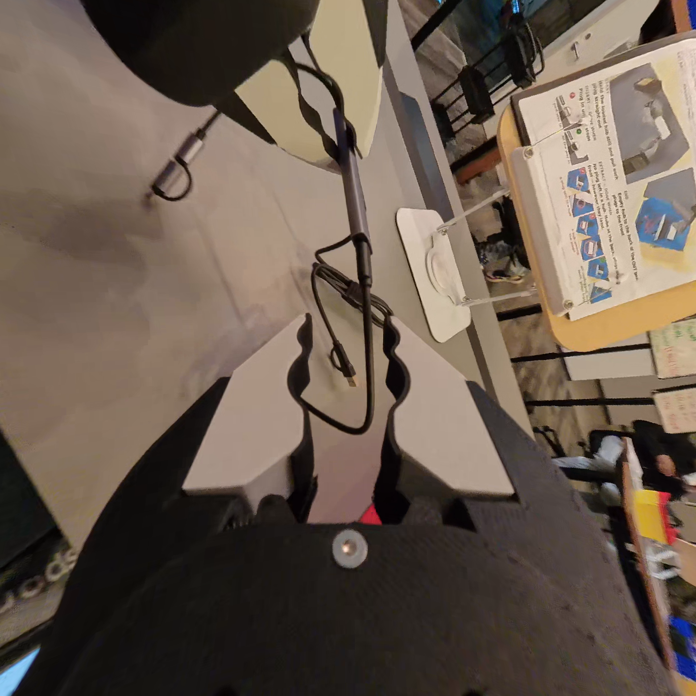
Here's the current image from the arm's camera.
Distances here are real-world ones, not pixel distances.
Let me check the distance from point column 28, row 247 to point column 692, row 610. Reply in plain English.
Answer: My estimate is 4301 mm.
If you stretched a string from point column 55, row 679 straight to point column 598, row 361, how long would it be? Reply in plain English.
Answer: Around 5230 mm.
Does point column 28, row 247 lie farther from the camera than point column 397, row 495? Reply YES or NO.
Answer: NO
Estimate depth: point column 692, row 610. Reply in plain English.
Answer: That's 2369 mm.
